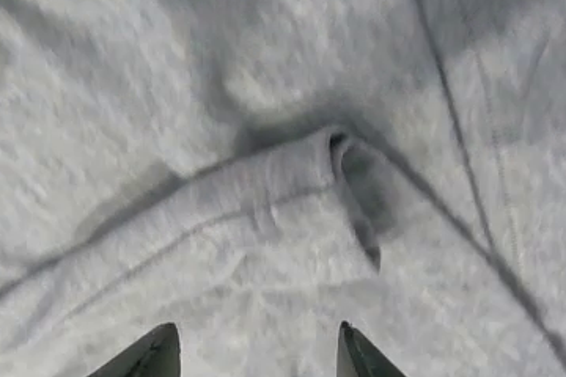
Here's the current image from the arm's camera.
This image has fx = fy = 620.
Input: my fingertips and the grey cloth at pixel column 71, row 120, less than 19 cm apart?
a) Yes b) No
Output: a
